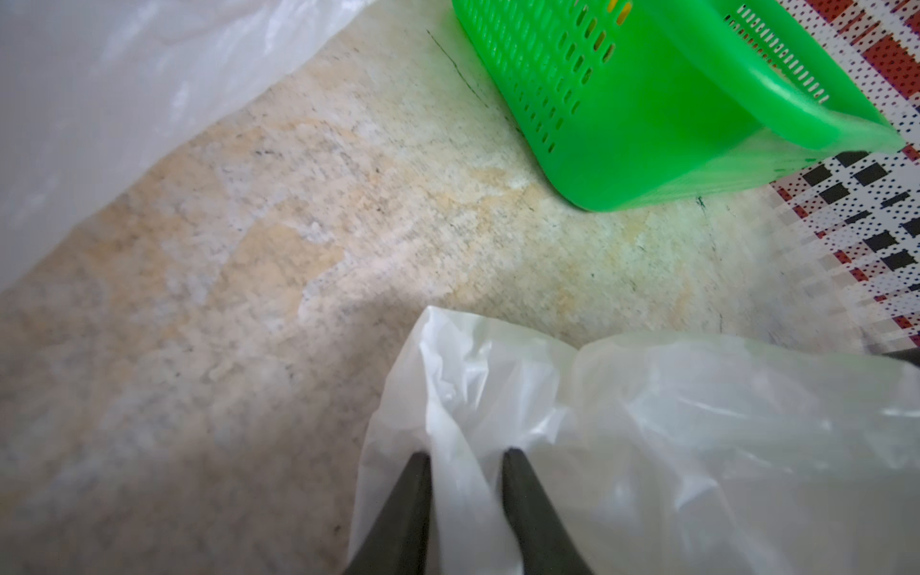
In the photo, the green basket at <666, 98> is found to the right of the gripper.
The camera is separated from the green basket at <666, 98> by 12 cm.
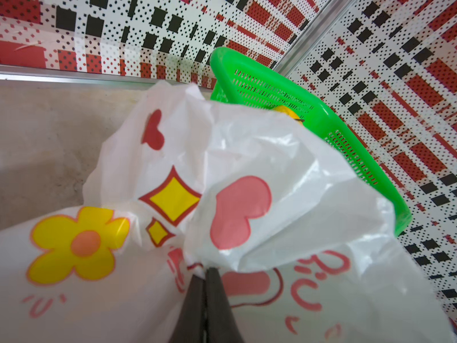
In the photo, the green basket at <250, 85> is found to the right of the gripper.
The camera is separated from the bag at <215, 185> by 9 cm.
